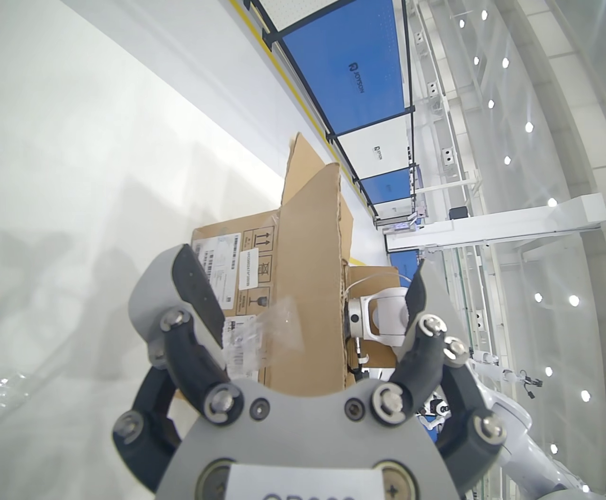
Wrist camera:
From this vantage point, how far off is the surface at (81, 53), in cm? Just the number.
23.1

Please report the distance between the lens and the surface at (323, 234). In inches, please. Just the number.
7.2

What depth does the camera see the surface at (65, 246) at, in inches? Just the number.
8.4

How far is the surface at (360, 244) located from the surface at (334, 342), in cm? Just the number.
429.8

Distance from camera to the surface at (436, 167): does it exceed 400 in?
No

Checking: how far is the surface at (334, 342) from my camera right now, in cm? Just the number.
15.5

